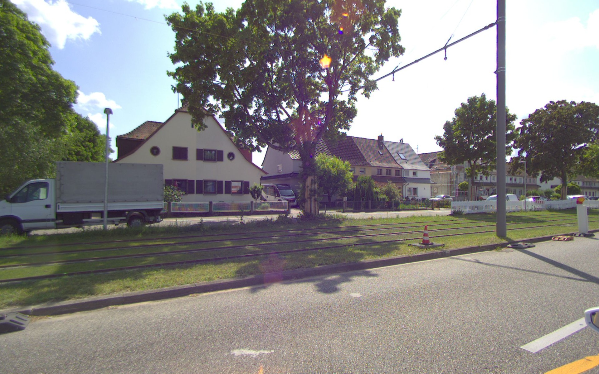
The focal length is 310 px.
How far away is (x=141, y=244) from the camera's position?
356 inches

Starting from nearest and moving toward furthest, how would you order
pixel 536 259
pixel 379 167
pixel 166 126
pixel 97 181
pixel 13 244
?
pixel 536 259, pixel 13 244, pixel 97 181, pixel 166 126, pixel 379 167

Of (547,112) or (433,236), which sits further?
(547,112)

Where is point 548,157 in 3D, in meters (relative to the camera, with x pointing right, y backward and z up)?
(26.29, -32.72, 3.25)

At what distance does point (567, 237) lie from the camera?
11.0 meters

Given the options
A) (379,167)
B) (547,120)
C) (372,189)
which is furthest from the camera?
(379,167)

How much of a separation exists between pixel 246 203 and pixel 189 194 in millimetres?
5081

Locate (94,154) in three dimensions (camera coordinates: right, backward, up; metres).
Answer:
(-26.51, -39.34, 4.31)

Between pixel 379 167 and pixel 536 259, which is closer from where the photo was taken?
pixel 536 259

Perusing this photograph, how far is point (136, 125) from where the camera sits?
92.5 ft

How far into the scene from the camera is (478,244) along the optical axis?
357 inches

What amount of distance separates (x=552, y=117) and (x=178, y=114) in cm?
3908

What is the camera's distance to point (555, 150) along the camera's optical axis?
34140 millimetres

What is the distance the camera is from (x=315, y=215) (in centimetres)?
1731

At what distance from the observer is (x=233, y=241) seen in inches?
384

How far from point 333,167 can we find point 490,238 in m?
25.0

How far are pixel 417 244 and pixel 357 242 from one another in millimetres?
1780

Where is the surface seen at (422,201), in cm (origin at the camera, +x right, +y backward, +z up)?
(1674, -4267, -161)

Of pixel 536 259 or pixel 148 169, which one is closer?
pixel 536 259

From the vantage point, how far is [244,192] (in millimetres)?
30096

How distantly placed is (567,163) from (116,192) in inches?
1874

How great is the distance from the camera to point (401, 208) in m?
32.4

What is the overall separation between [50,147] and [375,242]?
19.7 meters
